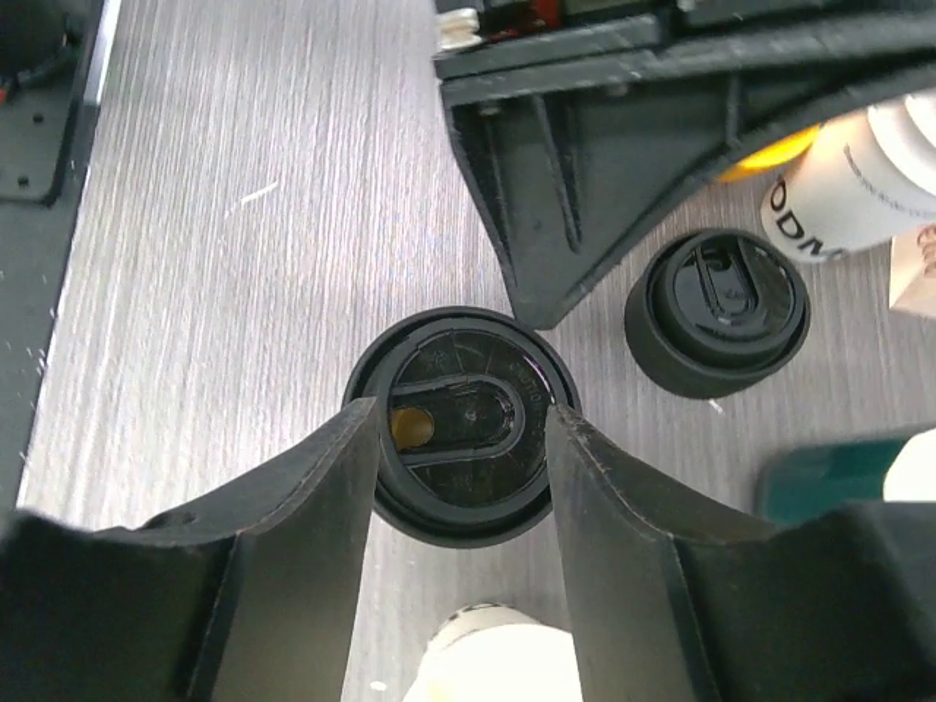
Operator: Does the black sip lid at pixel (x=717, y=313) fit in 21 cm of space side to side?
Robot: yes
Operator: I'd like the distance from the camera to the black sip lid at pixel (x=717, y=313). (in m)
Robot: 0.290
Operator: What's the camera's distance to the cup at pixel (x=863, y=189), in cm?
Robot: 28.0
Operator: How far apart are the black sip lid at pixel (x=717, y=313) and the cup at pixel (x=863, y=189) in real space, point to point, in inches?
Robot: 3.6
